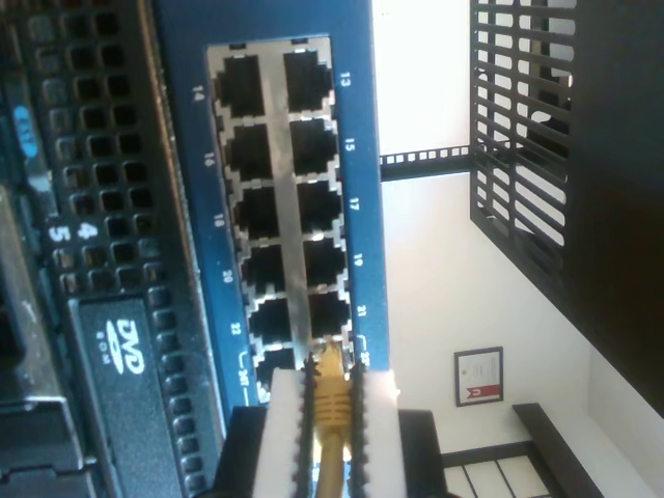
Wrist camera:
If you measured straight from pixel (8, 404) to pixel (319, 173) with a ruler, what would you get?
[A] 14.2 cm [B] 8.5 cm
B
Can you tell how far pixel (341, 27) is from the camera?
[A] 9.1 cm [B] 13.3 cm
B
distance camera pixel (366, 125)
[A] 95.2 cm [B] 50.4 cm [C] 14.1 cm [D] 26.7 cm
C
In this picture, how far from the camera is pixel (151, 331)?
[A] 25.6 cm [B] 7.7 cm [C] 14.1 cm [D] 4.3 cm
C
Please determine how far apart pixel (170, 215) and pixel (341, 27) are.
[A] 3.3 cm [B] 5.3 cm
B
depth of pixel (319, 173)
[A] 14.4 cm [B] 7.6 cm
A
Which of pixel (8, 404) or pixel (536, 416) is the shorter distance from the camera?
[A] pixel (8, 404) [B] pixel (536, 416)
A
